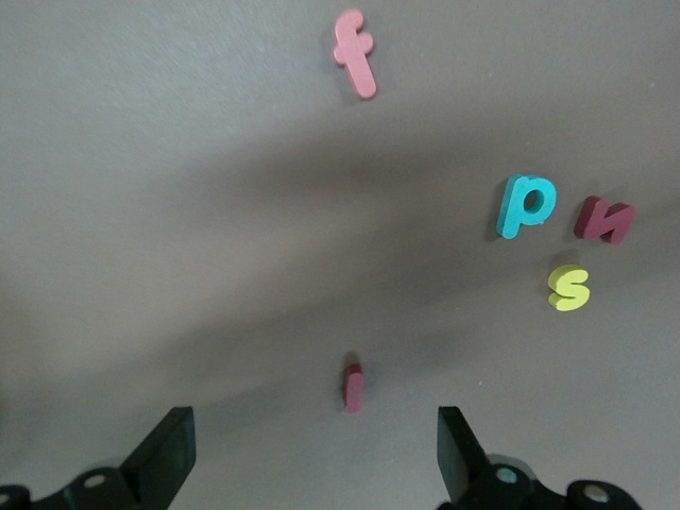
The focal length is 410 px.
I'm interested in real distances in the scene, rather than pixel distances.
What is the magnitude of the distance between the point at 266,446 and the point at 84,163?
0.580ft

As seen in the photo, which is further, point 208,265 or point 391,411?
point 391,411

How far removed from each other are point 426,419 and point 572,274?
11.7 cm

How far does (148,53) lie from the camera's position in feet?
0.541

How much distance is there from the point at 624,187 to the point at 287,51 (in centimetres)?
18.0

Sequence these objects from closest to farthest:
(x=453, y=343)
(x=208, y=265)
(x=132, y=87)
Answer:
(x=132, y=87)
(x=208, y=265)
(x=453, y=343)

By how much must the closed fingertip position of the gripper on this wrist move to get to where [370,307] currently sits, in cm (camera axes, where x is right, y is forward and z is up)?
(2.4, 5.2, 3.7)

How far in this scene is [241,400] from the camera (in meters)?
0.226

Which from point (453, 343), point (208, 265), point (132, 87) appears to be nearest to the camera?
point (132, 87)

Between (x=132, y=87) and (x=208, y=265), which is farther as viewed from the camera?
(x=208, y=265)

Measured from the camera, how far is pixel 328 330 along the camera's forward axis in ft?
0.716

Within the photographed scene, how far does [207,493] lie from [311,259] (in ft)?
0.530

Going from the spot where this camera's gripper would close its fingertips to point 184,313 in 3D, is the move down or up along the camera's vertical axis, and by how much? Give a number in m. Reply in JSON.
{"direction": "up", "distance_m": 0.035}

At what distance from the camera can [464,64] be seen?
181 mm

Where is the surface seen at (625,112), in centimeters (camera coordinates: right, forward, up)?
(13.6, 19.7, 7.1)

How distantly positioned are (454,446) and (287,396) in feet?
0.409

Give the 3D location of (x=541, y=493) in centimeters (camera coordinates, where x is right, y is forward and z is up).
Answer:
(5.0, 10.2, -5.9)

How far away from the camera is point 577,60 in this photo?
186 millimetres

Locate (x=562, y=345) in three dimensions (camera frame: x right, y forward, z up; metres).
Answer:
(0.129, 0.241, -0.051)

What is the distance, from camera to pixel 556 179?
0.671 ft

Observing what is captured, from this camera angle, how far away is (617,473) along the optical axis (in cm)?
28.5

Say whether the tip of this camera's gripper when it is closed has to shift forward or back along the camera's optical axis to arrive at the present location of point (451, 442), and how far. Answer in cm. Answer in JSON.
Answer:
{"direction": "back", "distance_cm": 3.5}

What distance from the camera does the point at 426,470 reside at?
26.1cm

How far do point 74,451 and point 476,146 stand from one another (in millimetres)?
266

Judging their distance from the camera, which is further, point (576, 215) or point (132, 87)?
point (576, 215)

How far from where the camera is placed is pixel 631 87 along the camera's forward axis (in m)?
0.193

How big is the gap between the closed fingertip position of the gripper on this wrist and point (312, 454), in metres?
0.098
